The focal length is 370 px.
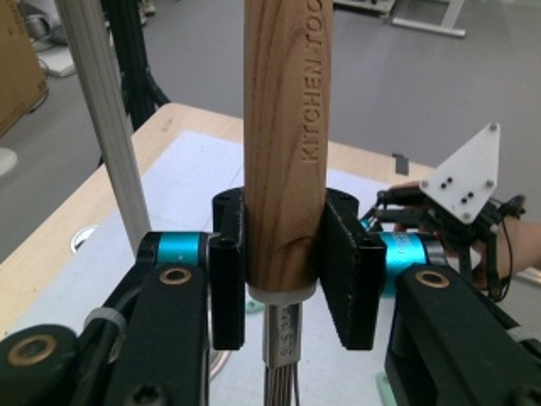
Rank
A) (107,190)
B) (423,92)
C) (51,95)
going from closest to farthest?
(107,190)
(51,95)
(423,92)

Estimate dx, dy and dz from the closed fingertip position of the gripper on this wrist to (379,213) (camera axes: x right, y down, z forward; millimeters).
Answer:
(118, 5, 301)

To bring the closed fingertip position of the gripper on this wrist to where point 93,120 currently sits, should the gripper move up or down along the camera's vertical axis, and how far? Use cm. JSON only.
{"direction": "up", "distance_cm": 5.2}

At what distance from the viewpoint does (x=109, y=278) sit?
0.423m

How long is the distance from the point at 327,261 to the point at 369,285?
18 millimetres

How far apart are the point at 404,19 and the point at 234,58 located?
1433 millimetres

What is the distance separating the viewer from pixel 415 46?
2.516 metres

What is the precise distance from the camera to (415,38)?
2623 millimetres

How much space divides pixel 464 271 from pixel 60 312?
1.371 ft

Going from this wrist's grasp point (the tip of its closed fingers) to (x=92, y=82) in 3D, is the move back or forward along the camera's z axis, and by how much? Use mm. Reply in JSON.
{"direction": "forward", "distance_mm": 62}

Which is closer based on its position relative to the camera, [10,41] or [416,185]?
[416,185]

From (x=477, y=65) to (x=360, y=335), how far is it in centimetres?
279.2

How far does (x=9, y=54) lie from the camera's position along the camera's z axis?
1546 millimetres

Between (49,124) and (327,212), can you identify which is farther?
(49,124)

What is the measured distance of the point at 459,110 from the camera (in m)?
1.982

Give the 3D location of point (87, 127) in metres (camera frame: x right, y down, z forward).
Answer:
(-0.853, -0.350, 1.650)

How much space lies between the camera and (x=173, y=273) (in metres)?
0.071

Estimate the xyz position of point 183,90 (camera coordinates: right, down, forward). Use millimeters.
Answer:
(-474, -609, 1962)

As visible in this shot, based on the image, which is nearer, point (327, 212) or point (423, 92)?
point (327, 212)

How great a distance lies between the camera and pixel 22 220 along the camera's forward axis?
4.096 feet

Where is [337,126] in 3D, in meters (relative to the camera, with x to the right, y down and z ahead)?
(0.319, -0.371, 1.794)

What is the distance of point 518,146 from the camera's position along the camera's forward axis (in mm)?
1799

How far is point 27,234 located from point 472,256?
4.369ft

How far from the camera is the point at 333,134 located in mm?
1747

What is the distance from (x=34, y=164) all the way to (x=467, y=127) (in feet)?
6.565

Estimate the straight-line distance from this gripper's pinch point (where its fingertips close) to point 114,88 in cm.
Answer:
12.6

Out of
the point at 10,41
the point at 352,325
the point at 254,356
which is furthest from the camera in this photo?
the point at 10,41
